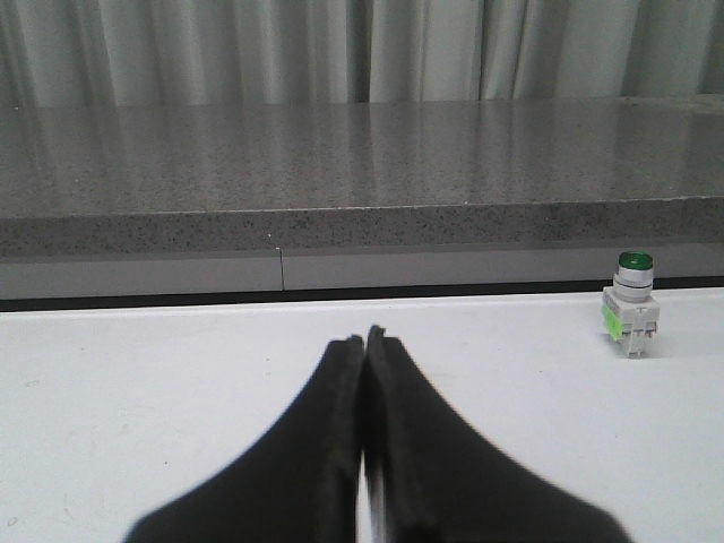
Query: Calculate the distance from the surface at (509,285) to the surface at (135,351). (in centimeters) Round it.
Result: Estimated: 35 centimeters.
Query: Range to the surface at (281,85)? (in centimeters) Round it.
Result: Looks like 107 centimeters.
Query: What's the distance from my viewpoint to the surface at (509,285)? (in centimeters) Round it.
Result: Depth: 55 centimeters.
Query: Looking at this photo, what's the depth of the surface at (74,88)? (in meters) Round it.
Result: Around 1.05 meters.
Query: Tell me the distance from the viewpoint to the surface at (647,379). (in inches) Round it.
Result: Maybe 17 inches.
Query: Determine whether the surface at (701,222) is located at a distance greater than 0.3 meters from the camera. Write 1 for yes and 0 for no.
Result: 1
